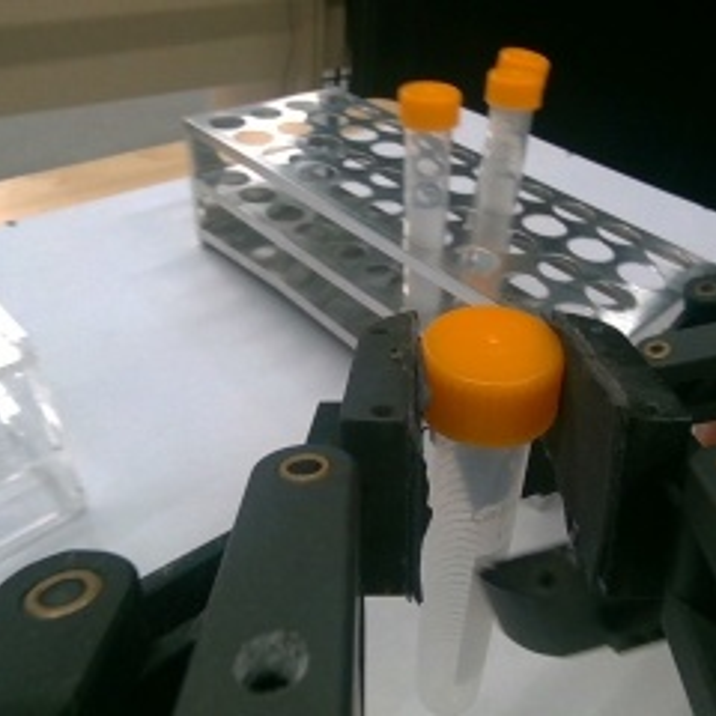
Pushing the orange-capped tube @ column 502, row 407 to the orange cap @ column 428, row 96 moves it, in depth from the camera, farther
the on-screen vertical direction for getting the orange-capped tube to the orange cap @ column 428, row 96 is up
